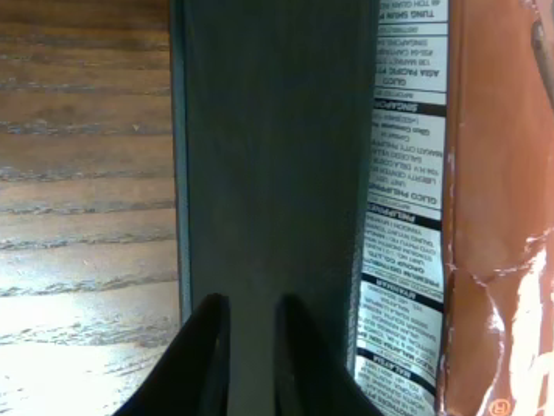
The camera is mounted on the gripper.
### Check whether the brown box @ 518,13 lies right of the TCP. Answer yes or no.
Yes.

